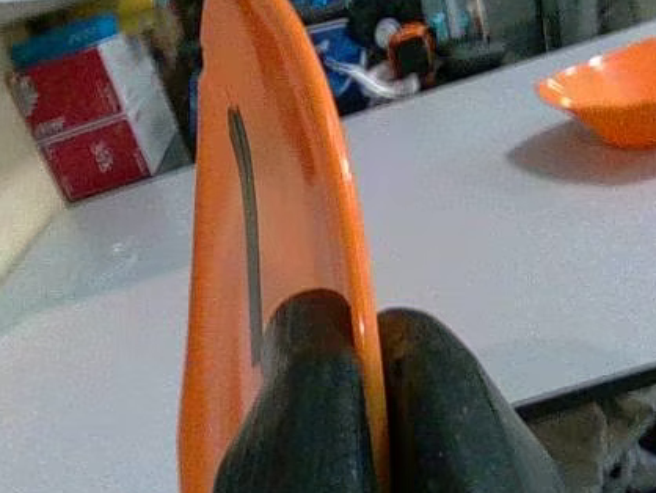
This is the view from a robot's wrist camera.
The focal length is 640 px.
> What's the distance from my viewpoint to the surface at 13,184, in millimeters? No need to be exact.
In this image, the depth of the surface at 13,184 is roughly 843 mm.
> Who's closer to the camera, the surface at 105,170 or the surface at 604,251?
Weighing the surface at 105,170 against the surface at 604,251 for camera distance, the nearer is the surface at 604,251.
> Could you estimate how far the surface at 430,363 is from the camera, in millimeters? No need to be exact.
Relative to the camera, the surface at 430,363 sits at a depth of 71 mm.
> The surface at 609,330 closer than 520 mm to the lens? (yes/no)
Yes
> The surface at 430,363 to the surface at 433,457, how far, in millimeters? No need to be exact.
Measured point to point, the surface at 430,363 and the surface at 433,457 are 13 mm apart.
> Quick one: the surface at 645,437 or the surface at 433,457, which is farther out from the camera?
Of the surface at 433,457 and the surface at 645,437, the camera is farther from the surface at 645,437.
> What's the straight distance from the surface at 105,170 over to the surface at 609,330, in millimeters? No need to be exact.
The estimated distance from the surface at 609,330 to the surface at 105,170 is 799 mm.
